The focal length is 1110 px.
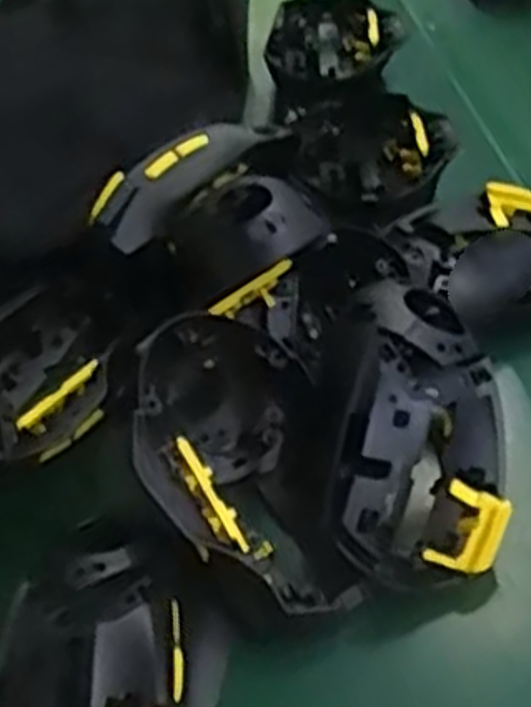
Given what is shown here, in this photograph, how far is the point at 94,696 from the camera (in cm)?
35.4

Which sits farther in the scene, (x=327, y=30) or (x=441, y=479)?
(x=327, y=30)

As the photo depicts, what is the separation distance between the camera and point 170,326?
409 millimetres

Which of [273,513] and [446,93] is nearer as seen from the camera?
[273,513]

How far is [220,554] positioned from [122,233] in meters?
0.142

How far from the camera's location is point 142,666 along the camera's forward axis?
1.170 ft

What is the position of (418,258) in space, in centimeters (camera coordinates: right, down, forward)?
(6.4, -4.0, 46.5)

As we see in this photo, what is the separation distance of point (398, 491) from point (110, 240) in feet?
0.525

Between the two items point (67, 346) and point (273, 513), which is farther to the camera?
point (67, 346)

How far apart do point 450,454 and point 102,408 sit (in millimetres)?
140

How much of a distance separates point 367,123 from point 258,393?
185 mm

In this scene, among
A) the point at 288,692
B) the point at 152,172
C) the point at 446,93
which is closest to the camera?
the point at 288,692

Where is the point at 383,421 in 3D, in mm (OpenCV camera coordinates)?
(40, 23, 390)

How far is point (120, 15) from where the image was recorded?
0.560m

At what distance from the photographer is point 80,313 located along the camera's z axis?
477 millimetres

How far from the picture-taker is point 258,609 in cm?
39.9

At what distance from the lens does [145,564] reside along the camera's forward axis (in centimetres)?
38.2

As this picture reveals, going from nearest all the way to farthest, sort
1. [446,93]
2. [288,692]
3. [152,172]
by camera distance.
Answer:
[288,692], [152,172], [446,93]

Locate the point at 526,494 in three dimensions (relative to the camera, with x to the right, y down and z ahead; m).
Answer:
(0.097, 0.052, 0.429)

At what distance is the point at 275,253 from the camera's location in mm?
414

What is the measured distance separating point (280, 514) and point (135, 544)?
6.7 cm

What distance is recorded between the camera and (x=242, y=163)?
0.468m

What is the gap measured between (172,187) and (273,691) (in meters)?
0.203
